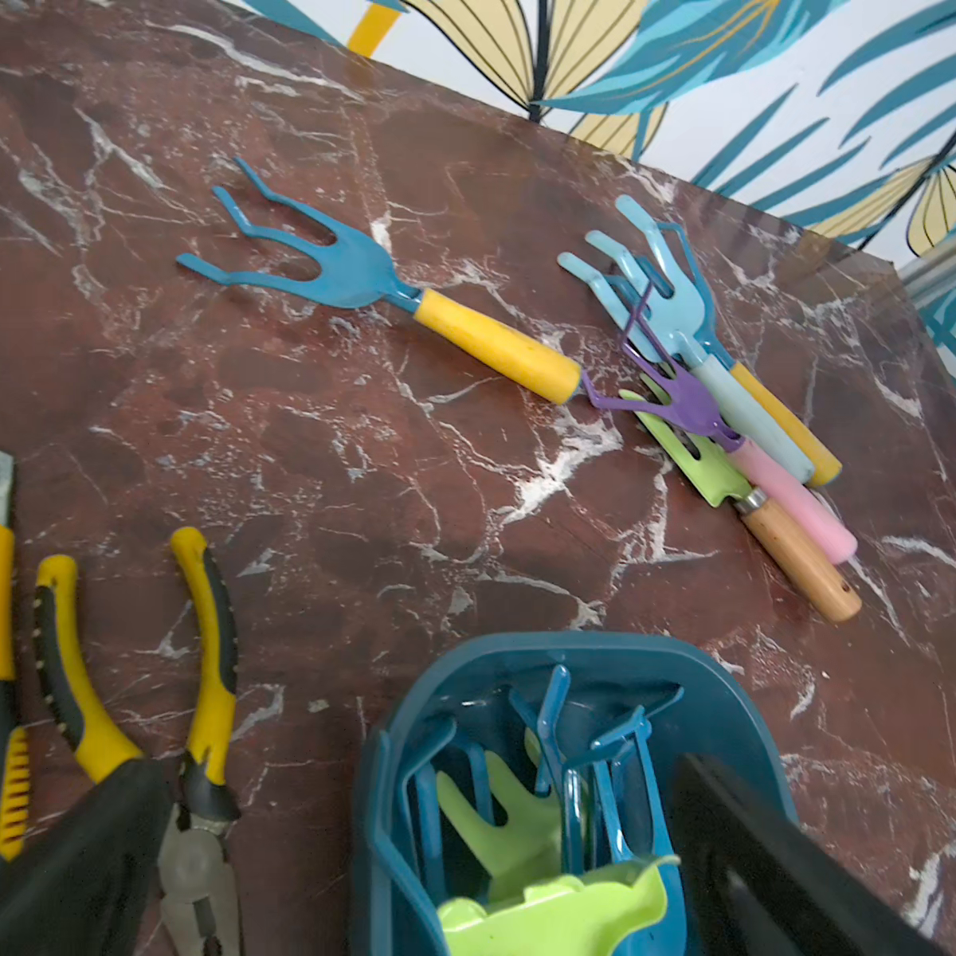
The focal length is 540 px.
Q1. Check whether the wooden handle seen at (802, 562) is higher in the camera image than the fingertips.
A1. yes

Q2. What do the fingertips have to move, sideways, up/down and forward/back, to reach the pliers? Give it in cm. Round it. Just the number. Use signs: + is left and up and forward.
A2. [7, -9, 3]

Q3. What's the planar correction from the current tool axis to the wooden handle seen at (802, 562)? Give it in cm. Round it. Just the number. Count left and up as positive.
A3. [-24, -11]

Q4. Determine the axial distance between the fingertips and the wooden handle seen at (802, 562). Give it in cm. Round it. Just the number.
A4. 21

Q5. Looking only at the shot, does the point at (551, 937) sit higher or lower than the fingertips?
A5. lower

